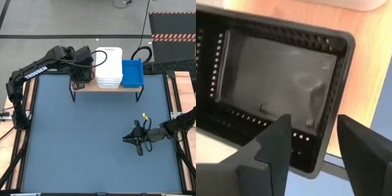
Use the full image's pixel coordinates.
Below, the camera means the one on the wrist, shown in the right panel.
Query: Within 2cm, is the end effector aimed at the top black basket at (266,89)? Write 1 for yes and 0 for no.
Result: 0
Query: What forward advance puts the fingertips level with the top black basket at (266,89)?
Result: 10.8cm
